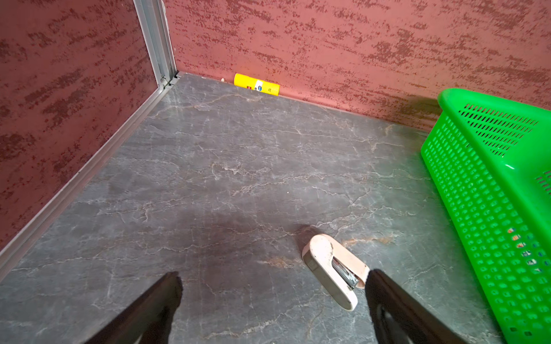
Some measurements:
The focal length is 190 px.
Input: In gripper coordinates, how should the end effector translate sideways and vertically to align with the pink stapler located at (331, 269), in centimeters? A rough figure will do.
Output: 6 centimeters right, then 8 centimeters down
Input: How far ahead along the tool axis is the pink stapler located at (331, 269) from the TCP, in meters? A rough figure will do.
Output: 0.06 meters
